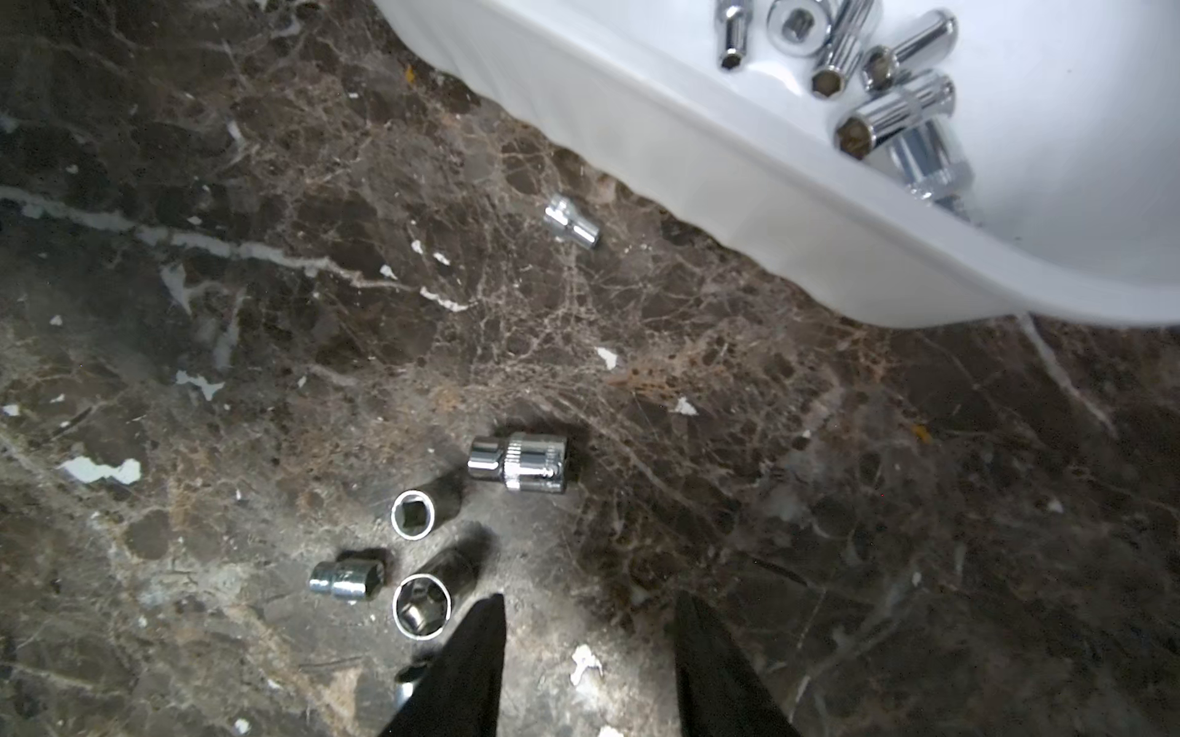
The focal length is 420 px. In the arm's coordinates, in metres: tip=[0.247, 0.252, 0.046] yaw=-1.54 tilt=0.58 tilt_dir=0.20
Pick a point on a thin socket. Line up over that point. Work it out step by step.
Thin socket: pixel (522, 462)
Where the gripper would land: (598, 563)
Gap right in the picture ≈ -0.022 m
Gap up in the picture ≈ 0.029 m
Picture right, in the arm's axes = (cos(yaw), sin(yaw)) = (cos(-1.54), sin(-1.54)) = (0.031, -1.000)
Picture up, in the arm's axes = (-sin(yaw), cos(yaw)) = (1.000, 0.031)
Move = gap right × picture right + gap up × picture up = -0.022 × (0.031, -1.000) + 0.029 × (1.000, 0.031) = (0.028, 0.023) m
Target = tip + move = (0.247, 0.252) + (0.028, 0.023) = (0.275, 0.275) m
Length of the move = √(0.028² + 0.023²) = 0.036 m
Lined up before moving (within 0.02 m)? 0.036 ≥ 0.02, so no
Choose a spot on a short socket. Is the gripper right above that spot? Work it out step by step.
Short socket: pixel (350, 579)
Where the gripper would land: (598, 563)
Gap right in the picture ≈ -0.074 m
Gap up in the picture ≈ -0.005 m
Picture right, in the arm's axes = (cos(yaw), sin(yaw)) = (cos(-1.54), sin(-1.54)) = (0.031, -1.000)
Picture up, in the arm's axes = (-sin(yaw), cos(yaw)) = (1.000, 0.031)
Move = gap right × picture right + gap up × picture up = -0.074 × (0.031, -1.000) + (-0.005) × (1.000, 0.031) = (-0.007, 0.074) m
Target = tip + move = (0.247, 0.252) + (-0.007, 0.074) = (0.240, 0.326) m
Length of the move = √((-0.007)² + 0.074²) = 0.074 m
Lined up (within 0.02 m)? 0.074 ≥ 0.02, so no
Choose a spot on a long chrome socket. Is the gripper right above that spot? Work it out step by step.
Long chrome socket: pixel (928, 42)
Where the gripper would land: (598, 563)
Gap right in the picture ≈ 0.099 m
Gap up in the picture ≈ 0.147 m
Picture right, in the arm's axes = (cos(yaw), sin(yaw)) = (cos(-1.54), sin(-1.54)) = (0.031, -1.000)
Picture up, in the arm's axes = (-sin(yaw), cos(yaw)) = (1.000, 0.031)
Move = gap right × picture right + gap up × picture up = 0.099 × (0.031, -1.000) + 0.147 × (1.000, 0.031) = (0.150, -0.094) m
Target = tip + move = (0.247, 0.252) + (0.150, -0.094) = (0.397, 0.158) m
Length of the move = √(0.150² + (-0.094)²) = 0.177 m
Lined up (within 0.02 m)? 0.177 ≥ 0.02, so no
